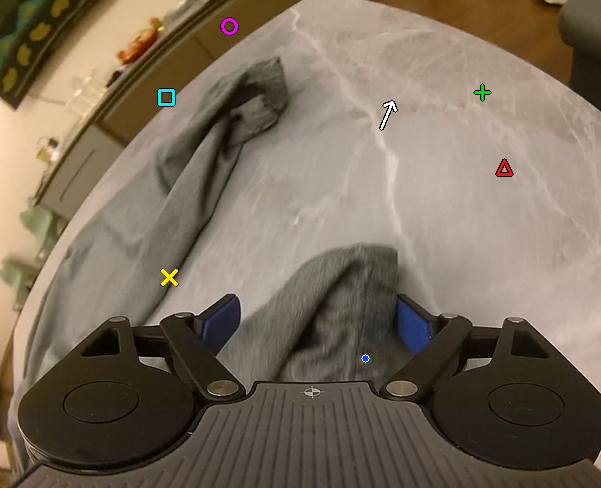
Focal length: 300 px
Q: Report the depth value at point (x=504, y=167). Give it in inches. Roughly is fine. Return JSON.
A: {"result_in": 6}
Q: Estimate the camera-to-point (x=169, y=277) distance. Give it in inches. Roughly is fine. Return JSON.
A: {"result_in": 10}
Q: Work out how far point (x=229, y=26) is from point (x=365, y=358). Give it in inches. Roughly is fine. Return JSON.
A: {"result_in": 57}
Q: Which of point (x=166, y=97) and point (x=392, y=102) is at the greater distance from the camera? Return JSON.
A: {"result": "point (x=166, y=97)"}
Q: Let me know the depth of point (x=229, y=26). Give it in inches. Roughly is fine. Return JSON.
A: {"result_in": 42}
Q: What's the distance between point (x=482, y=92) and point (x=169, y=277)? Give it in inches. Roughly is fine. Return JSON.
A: {"result_in": 11}
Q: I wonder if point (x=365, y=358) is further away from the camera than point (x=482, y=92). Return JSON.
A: {"result": false}
